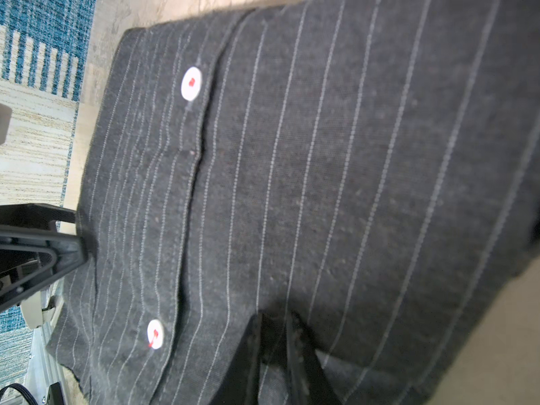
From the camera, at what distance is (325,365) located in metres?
0.083

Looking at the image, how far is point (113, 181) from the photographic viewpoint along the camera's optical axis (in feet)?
0.515

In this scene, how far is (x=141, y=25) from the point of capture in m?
0.226

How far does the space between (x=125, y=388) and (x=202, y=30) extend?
0.201 metres

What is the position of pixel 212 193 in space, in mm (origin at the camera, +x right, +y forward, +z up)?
(-27, 108, 4)

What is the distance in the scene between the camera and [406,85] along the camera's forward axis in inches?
2.52

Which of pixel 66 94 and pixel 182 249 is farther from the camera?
pixel 66 94

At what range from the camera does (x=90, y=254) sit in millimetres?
175

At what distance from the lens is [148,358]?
13.7 centimetres

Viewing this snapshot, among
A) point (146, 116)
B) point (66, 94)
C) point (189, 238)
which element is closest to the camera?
point (189, 238)

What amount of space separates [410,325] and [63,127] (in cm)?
57.5

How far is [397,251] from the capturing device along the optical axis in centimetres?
6.9

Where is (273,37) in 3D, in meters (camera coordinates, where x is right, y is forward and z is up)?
(0.002, 0.089, 0.061)

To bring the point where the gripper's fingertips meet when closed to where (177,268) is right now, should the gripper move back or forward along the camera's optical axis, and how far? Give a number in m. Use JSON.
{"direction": "forward", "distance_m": 0.025}

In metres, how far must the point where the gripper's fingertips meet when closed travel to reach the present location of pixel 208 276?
0.038

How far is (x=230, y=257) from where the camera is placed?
10.3cm

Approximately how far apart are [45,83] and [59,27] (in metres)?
0.087

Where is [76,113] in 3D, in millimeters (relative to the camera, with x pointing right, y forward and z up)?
(-359, 430, 156)

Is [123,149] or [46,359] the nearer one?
[123,149]

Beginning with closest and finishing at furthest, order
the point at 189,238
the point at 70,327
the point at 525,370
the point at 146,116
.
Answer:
1. the point at 525,370
2. the point at 189,238
3. the point at 146,116
4. the point at 70,327

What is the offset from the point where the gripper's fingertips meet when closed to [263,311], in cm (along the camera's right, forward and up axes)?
(-0.4, 0.1, 0.7)

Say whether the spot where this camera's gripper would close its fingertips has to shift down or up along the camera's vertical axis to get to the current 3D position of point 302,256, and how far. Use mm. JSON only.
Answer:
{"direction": "up", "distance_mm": 30}

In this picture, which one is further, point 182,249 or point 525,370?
point 182,249

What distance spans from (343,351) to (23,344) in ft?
2.490

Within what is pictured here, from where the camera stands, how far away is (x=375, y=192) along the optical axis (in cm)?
7.1

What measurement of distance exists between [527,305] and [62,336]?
31.6 cm
